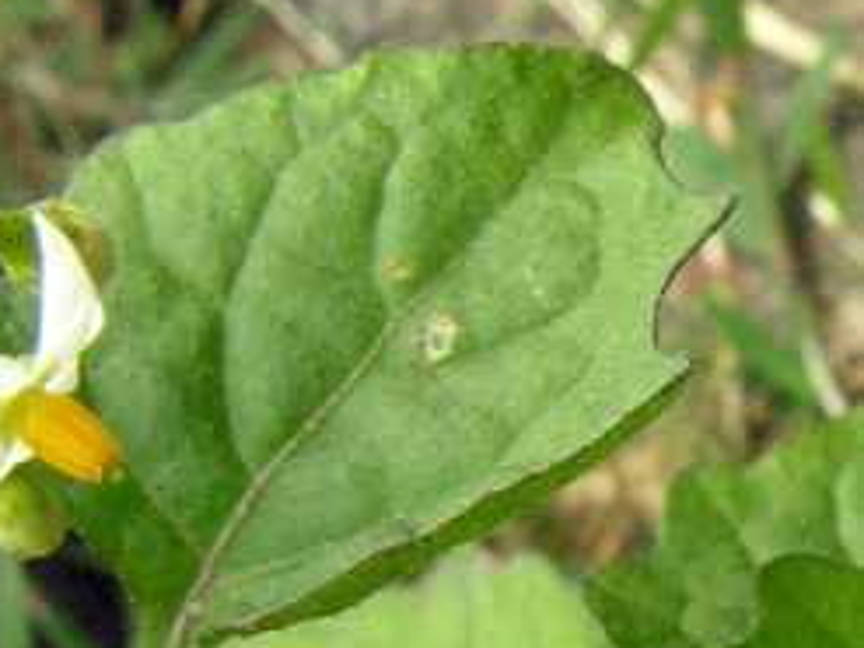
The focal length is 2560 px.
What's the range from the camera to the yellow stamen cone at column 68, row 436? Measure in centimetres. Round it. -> 8 cm
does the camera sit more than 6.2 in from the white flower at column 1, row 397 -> no
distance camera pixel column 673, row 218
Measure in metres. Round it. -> 0.09 m
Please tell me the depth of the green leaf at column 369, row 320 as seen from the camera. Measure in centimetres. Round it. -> 9 cm
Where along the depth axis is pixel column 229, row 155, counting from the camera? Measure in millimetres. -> 94 mm
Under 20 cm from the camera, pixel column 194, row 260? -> yes
